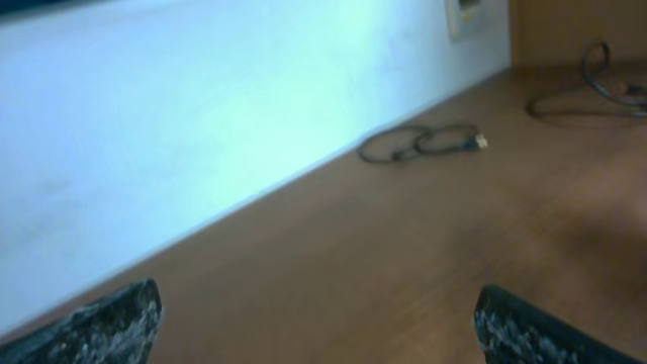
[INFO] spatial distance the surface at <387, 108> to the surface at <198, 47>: 0.425 metres
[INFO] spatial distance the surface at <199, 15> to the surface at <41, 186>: 0.346 metres
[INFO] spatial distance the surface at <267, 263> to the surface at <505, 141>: 0.449 metres
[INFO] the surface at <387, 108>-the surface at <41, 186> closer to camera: the surface at <41, 186>
